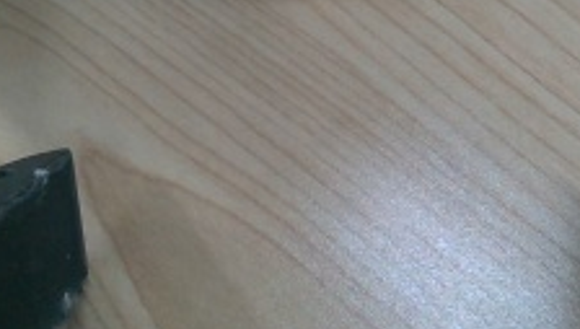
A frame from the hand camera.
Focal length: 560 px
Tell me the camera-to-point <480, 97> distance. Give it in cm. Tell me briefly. The range from the camera to point <480, 97> is 11.1 cm.
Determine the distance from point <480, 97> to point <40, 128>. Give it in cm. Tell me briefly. Straight-line distance, point <480, 97> to point <40, 128>: 8.7 cm.
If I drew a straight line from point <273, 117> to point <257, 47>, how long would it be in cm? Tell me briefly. In the real scene, point <273, 117> and point <257, 47> are separated by 1.7 cm, point to point.
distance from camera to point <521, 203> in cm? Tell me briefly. From the lens, point <521, 203> is about 10.2 cm away.
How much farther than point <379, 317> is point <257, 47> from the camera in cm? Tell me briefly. Subtracting the depth of point <379, 317> from that of point <257, 47> gives 2.3 cm.
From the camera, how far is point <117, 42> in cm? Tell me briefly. In camera coordinates, point <117, 42> has a depth of 11.9 cm.
